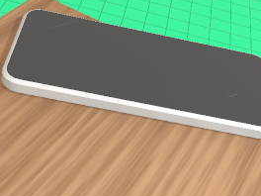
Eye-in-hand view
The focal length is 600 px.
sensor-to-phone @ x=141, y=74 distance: 31.3cm.
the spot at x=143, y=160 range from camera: 27.6cm.
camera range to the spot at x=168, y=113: 29.6cm.
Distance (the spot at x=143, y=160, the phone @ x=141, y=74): 5.6cm.
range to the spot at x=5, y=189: 24.8cm.
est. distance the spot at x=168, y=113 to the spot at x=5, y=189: 9.0cm.
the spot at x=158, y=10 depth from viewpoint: 38.7cm.
